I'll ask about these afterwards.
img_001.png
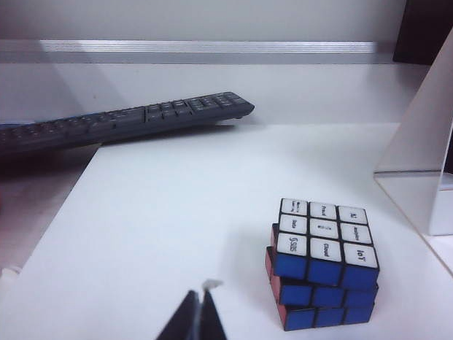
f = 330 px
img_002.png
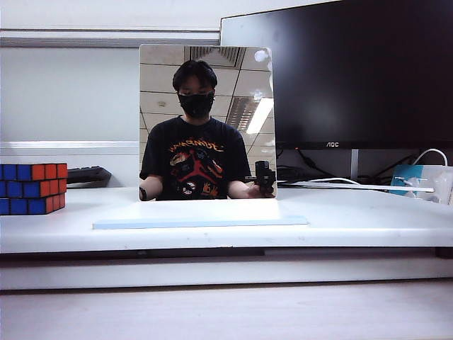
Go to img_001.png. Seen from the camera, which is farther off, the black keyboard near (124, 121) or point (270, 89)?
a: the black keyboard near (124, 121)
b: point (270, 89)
b
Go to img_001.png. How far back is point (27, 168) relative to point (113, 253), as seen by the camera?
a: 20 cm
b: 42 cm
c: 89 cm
a
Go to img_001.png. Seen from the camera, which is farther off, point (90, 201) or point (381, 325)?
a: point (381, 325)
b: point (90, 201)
b
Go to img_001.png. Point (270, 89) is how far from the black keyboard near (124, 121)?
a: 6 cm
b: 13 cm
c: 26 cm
c
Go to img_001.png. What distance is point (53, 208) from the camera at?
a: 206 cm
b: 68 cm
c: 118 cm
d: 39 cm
d
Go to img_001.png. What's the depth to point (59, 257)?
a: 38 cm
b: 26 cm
b
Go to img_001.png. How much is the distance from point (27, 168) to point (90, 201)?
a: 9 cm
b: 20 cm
b
